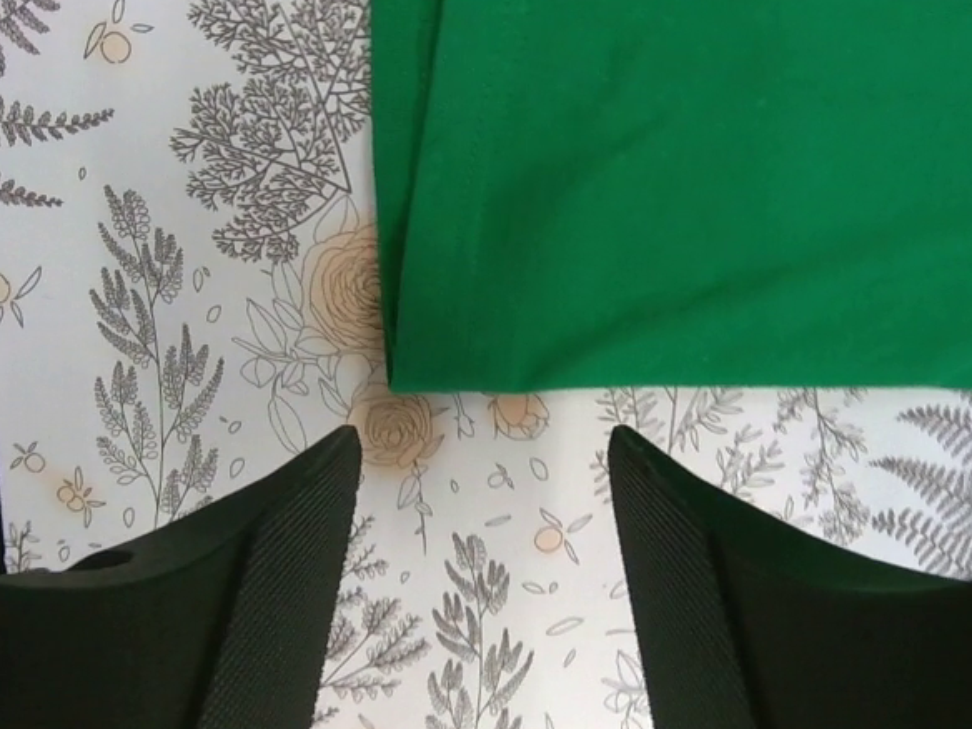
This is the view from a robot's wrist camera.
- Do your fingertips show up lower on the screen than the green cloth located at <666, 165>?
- Yes.
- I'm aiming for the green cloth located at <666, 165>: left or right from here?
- Right.
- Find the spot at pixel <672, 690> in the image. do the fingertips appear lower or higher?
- Higher.
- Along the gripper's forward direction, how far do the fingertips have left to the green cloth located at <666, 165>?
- About 3 in.
